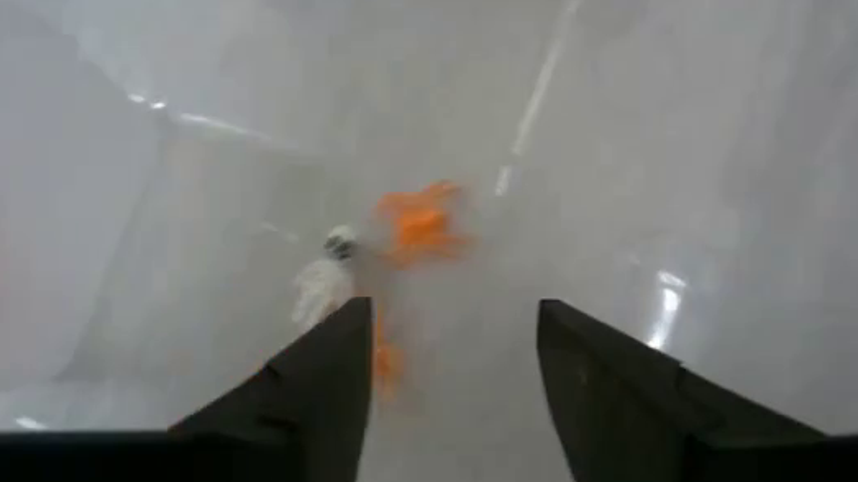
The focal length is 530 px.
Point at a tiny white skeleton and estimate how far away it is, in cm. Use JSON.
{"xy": [325, 284], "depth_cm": 16.4}
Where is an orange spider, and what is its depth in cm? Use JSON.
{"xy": [424, 238], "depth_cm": 17.0}
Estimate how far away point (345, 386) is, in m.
0.08
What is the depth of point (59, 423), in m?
0.19
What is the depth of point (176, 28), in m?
0.22
